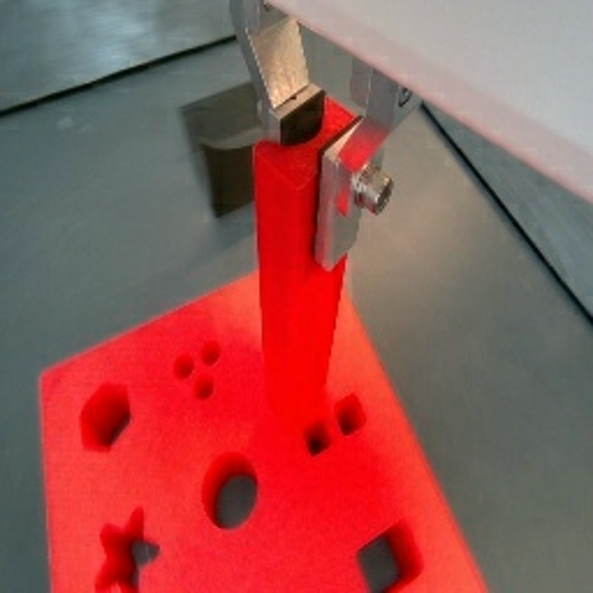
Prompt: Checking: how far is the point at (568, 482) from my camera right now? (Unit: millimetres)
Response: 279mm

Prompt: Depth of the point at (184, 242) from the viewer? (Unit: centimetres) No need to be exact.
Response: 37cm

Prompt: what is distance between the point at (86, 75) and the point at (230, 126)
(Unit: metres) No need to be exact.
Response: 0.21m

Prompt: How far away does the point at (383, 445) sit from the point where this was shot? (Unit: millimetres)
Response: 239mm

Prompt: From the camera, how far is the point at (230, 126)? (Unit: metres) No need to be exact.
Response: 0.42m

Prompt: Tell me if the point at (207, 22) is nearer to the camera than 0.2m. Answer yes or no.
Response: no

